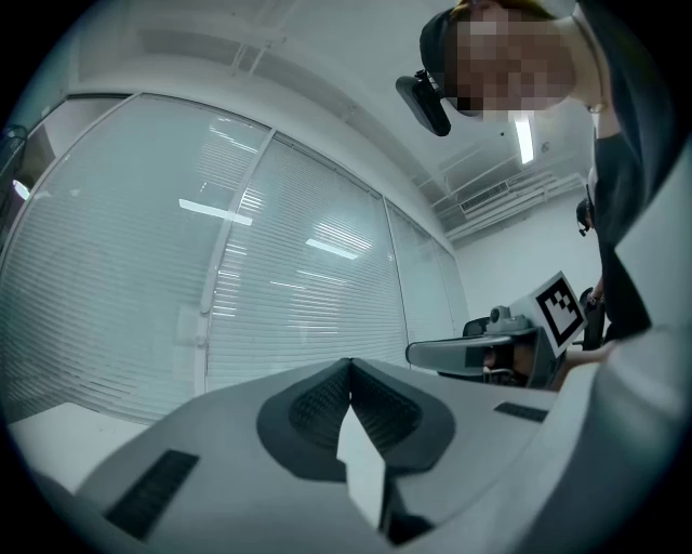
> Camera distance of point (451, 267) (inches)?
89.3 inches
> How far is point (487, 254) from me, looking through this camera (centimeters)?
235.3 centimeters
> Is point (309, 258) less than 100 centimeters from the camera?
Yes
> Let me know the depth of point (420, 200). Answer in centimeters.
228.2 centimeters
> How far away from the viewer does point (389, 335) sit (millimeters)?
919 millimeters
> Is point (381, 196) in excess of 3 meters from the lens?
No
